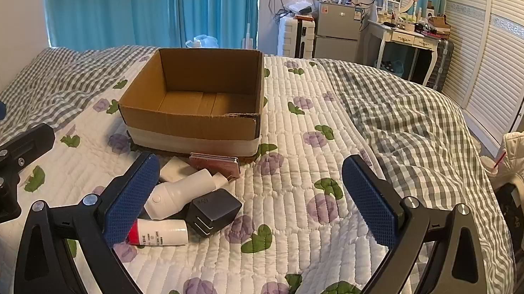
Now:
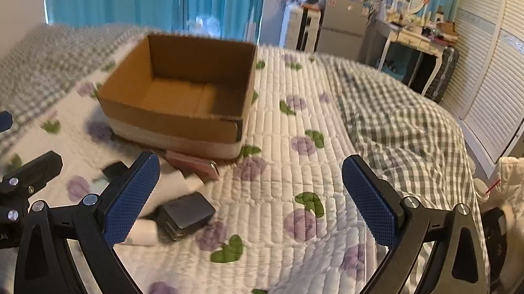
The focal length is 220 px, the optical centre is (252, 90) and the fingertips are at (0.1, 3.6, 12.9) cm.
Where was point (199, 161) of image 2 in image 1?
[223, 158]
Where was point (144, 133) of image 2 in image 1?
[165, 139]
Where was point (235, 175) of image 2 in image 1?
[255, 171]
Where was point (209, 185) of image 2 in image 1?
[232, 183]
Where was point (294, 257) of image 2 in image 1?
[322, 239]
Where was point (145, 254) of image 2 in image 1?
[177, 254]
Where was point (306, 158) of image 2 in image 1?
[319, 150]
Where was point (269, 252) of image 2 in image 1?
[296, 238]
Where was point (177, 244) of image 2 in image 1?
[206, 242]
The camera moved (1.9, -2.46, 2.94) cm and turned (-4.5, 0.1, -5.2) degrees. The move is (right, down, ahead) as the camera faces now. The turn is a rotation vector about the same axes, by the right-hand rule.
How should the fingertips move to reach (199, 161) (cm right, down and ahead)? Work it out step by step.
Same point in image 1: (223, 158)
Lens distortion: small
With the camera's turn undone = (223, 158) rotated by (4.5, -0.1, 5.2) degrees = (218, 137)
Shift in y = 137 − 161 = -24 px
Pixels from centre = 137 − 90 = 47 px
Depth = (focal length × move down − pixels from centre × move ahead) ÷ shift = (220 × (-2.46) − 47 × 2.94) ÷ (-24) = (-541.2 − 138.18) ÷ (-24) = -679.38 ÷ (-24) = 28.3 cm
Right of the camera ≈ -7.2 cm
Down from the camera ≈ 9.7 cm
From the fingertips = (right, down, depth) − fingertips = (-7.2, 9.7, 28.3) − (0.1, 3.6, 12.9) = (-7.3, 6.1, 15.4) cm
Between the fingers? no
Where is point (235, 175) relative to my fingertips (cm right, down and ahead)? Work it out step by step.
Same point in image 1: (255, 171)
Lens distortion: small
With the camera's turn undone = (255, 171) rotated by (4.5, -0.1, 5.2) degrees = (248, 152)
Shift in y = 152 − 175 = -23 px
Pixels from centre = 152 − 90 = 62 px
Depth = (focal length × move down − pixels from centre × move ahead) ÷ shift = (220 × (-2.46) − 62 × 2.94) ÷ (-23) = (-541.2 − 182.28) ÷ (-23) = -723.48 ÷ (-23) = 31.5 cm
Right of the camera ≈ -2.5 cm
Down from the camera ≈ 12.8 cm
From the fingertips = (right, down, depth) − fingertips = (-2.5, 12.8, 31.5) − (0.1, 3.6, 12.9) = (-2.6, 9.2, 18.6) cm
Between the fingers? no
